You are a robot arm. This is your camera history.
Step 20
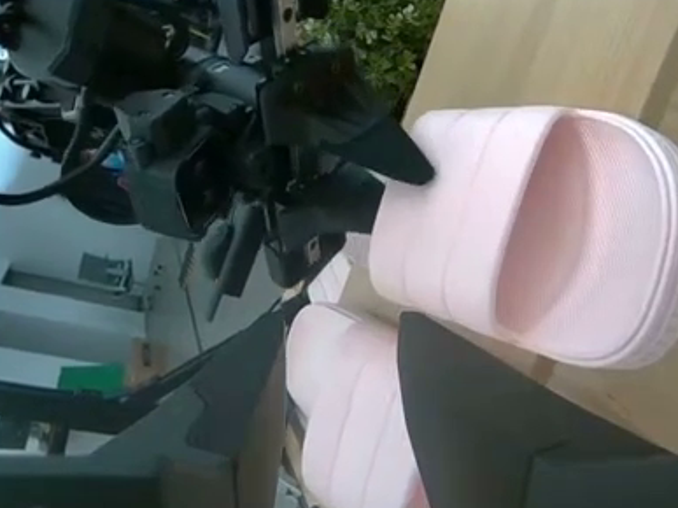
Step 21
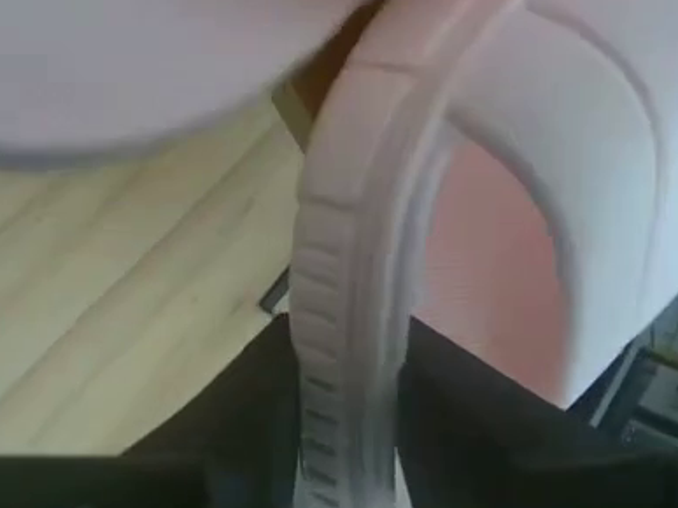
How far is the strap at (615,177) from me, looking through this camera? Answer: 10.7cm, roughly.
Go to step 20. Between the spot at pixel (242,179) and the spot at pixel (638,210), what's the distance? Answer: Around 18.0cm.
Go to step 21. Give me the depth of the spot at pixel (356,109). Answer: Close to 8.6cm.
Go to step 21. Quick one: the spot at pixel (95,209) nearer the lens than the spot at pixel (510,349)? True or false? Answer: False.
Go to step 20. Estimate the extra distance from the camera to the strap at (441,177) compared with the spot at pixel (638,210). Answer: That's about 5.3cm.
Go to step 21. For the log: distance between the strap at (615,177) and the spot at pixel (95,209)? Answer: Estimated: 20.9cm.
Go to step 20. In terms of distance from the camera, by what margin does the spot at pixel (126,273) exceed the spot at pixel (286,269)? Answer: 524.4cm.
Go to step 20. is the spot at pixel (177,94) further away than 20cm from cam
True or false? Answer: True.
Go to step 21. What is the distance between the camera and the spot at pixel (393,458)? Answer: Its depth is about 9.6cm.
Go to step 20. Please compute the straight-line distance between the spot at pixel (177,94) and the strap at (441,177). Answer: Looks like 13.5cm.
